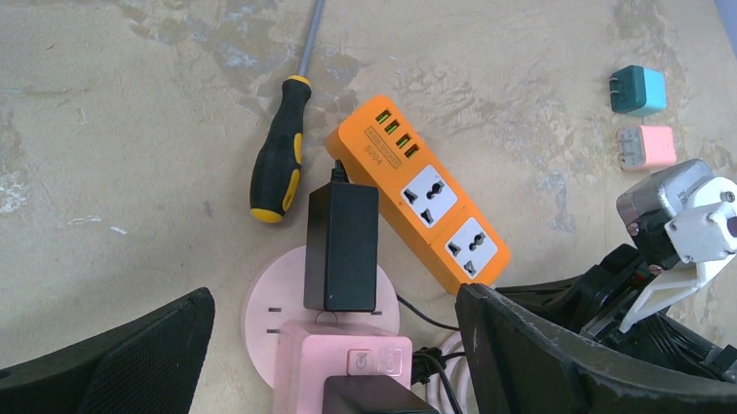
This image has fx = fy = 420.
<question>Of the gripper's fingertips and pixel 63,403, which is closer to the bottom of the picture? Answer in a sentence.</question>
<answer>Pixel 63,403 is closer to the bottom edge than the gripper's fingertips.</answer>
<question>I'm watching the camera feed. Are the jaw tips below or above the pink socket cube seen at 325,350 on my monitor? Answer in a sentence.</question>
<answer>The jaw tips appear above the pink socket cube seen at 325,350 in the picture.</answer>
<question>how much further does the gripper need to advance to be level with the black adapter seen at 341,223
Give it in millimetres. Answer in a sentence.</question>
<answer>Along the gripper's pointing direction, the black adapter seen at 341,223 lies ahead of the fingertips by 69 millimetres.</answer>
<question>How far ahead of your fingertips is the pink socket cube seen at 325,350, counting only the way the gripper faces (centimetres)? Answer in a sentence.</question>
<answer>Measured along the approach axis, the fingertips are short of the pink socket cube seen at 325,350 by 0.7 centimetres.</answer>
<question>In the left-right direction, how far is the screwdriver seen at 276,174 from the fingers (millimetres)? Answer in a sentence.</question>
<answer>The off-center distance of the screwdriver seen at 276,174 from the gripper centerline is 46 millimetres left.</answer>
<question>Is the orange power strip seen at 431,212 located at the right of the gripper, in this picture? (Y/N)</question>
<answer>Y.</answer>
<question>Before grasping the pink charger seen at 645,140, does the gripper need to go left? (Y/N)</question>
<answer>N.</answer>
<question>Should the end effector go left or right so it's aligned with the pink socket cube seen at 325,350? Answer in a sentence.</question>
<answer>With the gripper as reference, the pink socket cube seen at 325,350 sits to the left.</answer>
